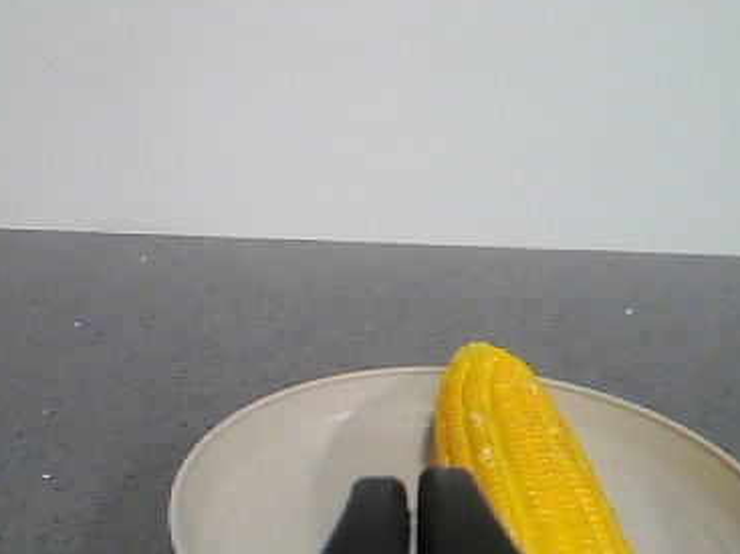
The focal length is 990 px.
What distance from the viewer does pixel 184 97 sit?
0.645m

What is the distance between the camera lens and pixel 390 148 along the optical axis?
664 millimetres

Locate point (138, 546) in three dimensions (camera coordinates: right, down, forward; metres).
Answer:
(-0.077, 0.090, 0.337)

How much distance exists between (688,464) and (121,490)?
0.211 m

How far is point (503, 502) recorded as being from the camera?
29.4 cm

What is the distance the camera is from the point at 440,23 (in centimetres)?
63.8

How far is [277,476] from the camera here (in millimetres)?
361

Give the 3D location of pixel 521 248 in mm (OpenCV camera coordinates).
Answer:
(103, -19, 679)

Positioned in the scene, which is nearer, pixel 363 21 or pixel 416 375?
pixel 416 375

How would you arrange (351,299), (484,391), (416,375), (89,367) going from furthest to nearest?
(351,299)
(89,367)
(416,375)
(484,391)

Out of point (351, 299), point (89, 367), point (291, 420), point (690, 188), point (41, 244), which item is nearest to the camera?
point (291, 420)

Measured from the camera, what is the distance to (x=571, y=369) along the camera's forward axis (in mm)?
491

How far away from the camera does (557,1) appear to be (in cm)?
63.6

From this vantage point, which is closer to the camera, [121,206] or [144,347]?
[144,347]

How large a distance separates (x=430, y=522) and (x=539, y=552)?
0.179 m

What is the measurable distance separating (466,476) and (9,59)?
590 millimetres

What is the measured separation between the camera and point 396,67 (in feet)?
2.119

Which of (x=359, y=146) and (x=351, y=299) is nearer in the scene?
(x=351, y=299)

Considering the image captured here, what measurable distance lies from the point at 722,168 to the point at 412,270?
9.17 inches

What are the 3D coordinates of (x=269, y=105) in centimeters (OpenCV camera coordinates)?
(-6.5, -11.0, 65.0)

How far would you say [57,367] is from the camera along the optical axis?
0.469 meters

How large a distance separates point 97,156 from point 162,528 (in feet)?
1.190

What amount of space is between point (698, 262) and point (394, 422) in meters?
0.338
